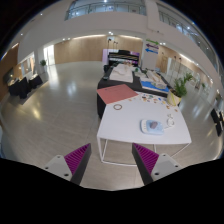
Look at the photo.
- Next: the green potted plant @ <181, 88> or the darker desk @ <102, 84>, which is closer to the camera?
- the green potted plant
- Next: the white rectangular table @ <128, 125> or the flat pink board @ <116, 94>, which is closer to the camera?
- the white rectangular table
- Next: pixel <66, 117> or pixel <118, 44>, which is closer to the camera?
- pixel <66, 117>
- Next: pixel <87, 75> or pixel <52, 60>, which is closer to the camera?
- pixel <87, 75>
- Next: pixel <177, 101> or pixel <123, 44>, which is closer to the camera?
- pixel <177, 101>
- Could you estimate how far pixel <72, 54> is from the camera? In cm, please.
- roughly 498 cm
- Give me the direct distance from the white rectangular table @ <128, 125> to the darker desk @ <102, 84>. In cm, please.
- roughly 72 cm
